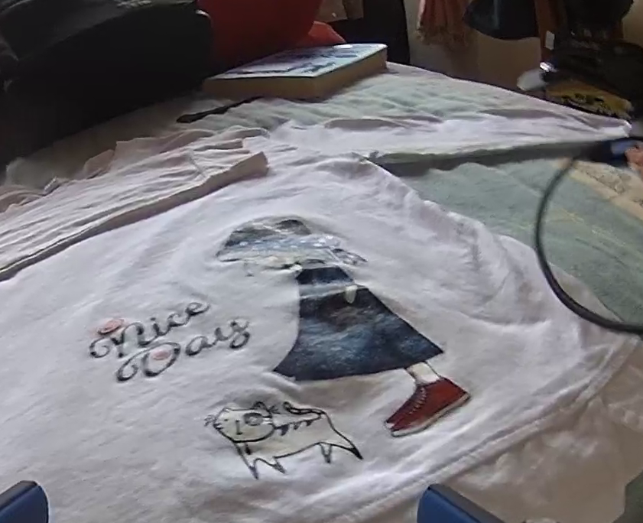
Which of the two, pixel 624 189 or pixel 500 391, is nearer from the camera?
pixel 500 391

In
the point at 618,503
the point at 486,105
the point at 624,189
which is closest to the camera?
the point at 618,503

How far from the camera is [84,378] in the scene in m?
0.240

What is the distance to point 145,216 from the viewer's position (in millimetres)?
397

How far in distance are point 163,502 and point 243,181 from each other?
288 millimetres

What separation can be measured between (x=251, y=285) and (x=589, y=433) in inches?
7.13

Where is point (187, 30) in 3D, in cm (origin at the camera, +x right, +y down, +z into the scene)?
(-16.9, -32.0, 71.8)

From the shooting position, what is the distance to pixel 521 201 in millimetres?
397

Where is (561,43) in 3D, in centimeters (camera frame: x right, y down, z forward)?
(19.2, -17.6, 39.9)

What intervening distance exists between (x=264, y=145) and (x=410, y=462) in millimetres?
365

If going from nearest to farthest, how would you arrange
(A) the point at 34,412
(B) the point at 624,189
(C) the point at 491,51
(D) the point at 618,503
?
(D) the point at 618,503, (A) the point at 34,412, (B) the point at 624,189, (C) the point at 491,51

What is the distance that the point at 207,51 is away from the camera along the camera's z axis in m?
0.775

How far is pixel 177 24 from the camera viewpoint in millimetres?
700

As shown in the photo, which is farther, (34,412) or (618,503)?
(34,412)

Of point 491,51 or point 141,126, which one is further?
point 491,51

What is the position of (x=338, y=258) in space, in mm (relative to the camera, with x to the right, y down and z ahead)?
(9, -2, 321)

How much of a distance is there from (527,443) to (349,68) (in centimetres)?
68.1

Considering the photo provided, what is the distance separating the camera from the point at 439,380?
0.780 feet

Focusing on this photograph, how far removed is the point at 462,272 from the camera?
309 millimetres

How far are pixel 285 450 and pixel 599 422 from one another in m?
0.135

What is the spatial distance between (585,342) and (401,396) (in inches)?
3.92

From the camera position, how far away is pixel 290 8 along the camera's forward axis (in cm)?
99.2

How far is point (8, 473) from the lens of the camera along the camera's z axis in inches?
7.52
